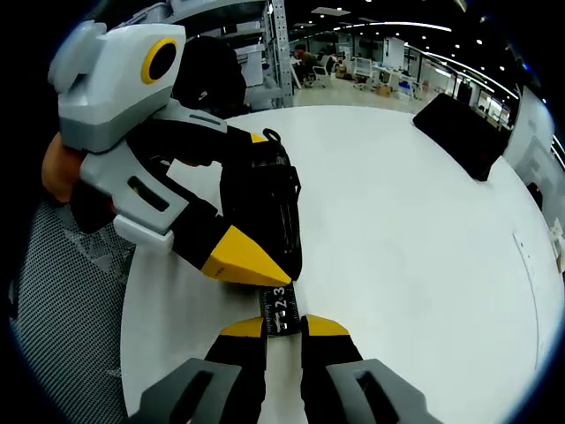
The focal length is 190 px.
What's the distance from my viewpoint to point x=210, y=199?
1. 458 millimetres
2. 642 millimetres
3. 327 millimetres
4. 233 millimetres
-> 4
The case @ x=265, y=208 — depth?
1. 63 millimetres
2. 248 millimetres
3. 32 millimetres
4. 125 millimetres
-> 4
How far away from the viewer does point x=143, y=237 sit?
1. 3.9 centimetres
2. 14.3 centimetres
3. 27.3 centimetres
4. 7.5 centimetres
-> 4
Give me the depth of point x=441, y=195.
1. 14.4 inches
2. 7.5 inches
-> 2
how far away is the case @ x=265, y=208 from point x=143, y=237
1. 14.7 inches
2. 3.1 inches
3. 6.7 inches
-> 2
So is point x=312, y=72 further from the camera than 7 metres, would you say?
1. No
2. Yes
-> 1
